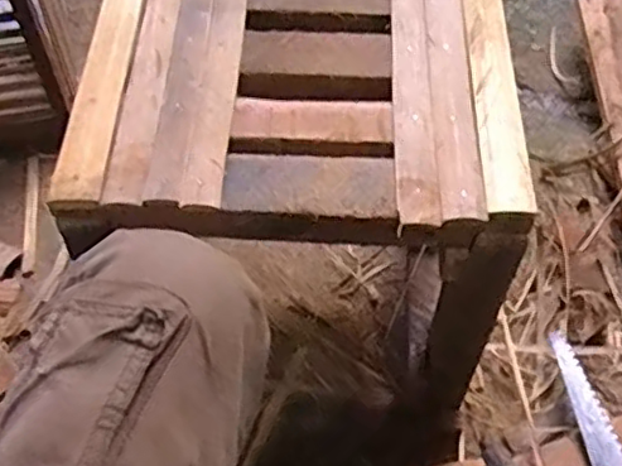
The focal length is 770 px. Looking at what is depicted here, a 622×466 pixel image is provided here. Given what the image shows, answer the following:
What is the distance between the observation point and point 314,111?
63.5 centimetres

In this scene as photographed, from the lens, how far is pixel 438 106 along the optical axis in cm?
62.2

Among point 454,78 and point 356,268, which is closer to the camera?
point 454,78

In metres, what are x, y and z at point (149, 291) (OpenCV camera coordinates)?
(-0.093, 0.033, 0.447)

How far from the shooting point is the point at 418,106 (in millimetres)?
625

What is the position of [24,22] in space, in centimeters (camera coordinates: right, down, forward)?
(-37.4, -27.6, 100.0)

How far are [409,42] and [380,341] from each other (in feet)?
1.346

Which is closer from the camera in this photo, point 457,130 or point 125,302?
point 125,302

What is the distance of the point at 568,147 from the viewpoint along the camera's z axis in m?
1.114

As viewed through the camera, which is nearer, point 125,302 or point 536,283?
point 125,302

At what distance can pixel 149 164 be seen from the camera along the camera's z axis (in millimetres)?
593

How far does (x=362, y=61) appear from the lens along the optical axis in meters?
0.663

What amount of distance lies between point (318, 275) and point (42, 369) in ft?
1.905

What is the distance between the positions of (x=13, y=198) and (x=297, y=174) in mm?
615

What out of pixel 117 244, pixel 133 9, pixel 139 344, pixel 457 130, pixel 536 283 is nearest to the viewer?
pixel 139 344

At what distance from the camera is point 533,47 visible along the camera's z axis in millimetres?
1251

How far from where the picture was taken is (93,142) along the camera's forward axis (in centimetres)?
60.6

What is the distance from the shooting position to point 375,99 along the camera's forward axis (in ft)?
2.106

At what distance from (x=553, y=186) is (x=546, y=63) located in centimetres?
27.8

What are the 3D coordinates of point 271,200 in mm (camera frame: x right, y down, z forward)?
(-30, -25, 584)

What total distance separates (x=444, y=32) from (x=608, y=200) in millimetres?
481

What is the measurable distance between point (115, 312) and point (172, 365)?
4.3cm

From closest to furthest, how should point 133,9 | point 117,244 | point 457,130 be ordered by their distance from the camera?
point 117,244 → point 457,130 → point 133,9
